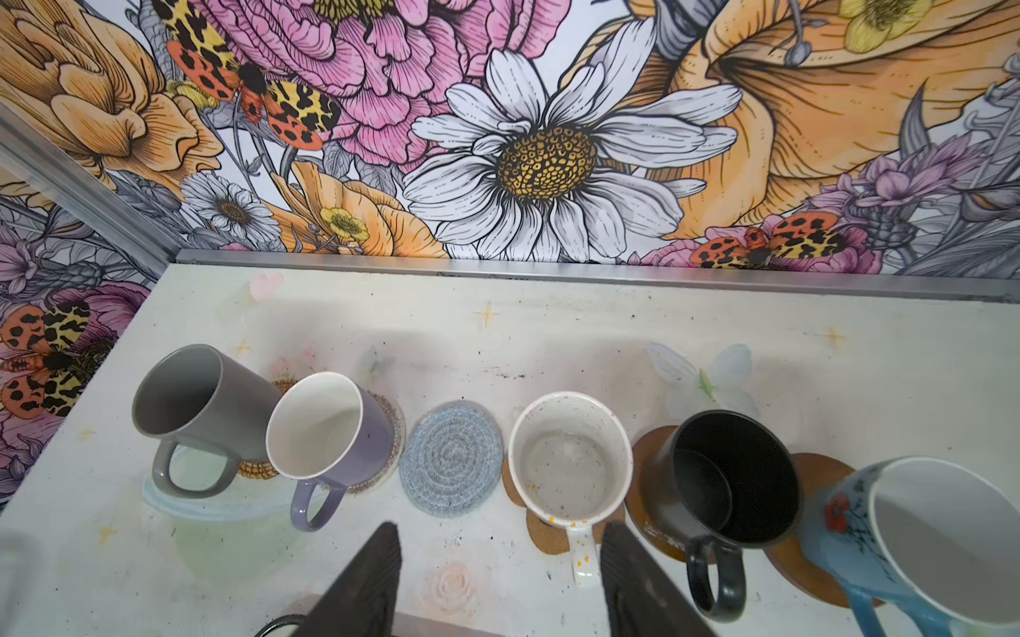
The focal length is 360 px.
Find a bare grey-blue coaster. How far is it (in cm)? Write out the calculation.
Position in the image: (452, 457)
Edge pixels: (407, 441), (500, 477)
Apparent size = √((500 − 407)² + (477 − 441)²) = 100 px
Physical size ≈ 10.5 cm
Depth = focal length × physical size ÷ apparent size = 360 × 10.5 ÷ 100 = 37.8 cm
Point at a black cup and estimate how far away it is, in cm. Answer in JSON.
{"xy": [728, 479], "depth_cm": 31.1}
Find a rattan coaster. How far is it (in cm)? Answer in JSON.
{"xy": [256, 470], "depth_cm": 38.8}
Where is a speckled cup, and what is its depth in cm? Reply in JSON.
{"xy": [569, 458], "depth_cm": 34.2}
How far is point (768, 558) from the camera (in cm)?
30.0
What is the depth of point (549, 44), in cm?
28.0
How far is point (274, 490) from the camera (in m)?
0.381
